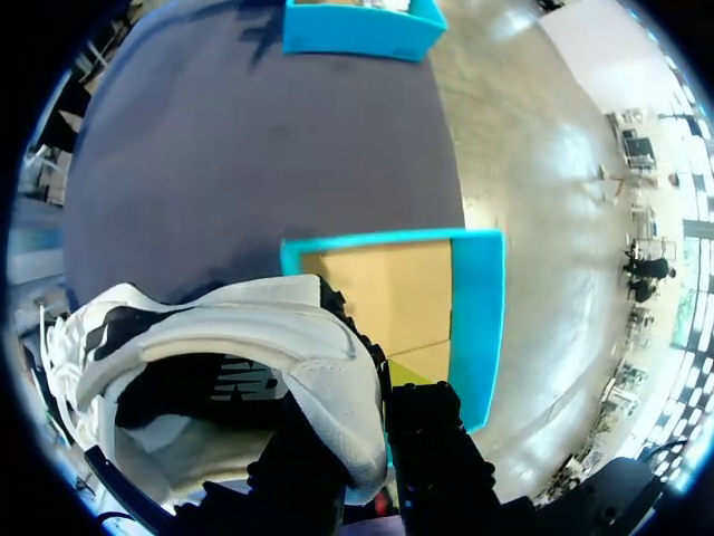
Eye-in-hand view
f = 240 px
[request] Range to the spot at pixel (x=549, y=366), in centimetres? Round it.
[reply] 198 centimetres
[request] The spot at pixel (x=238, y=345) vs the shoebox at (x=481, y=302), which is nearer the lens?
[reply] The spot at pixel (x=238, y=345)
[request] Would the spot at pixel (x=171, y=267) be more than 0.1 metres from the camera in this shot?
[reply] Yes
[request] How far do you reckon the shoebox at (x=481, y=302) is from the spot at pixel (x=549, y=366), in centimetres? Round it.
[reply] 266 centimetres
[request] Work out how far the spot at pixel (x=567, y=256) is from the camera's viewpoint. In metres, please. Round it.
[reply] 1.84 metres
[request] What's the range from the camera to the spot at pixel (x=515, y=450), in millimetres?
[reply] 2168 millimetres
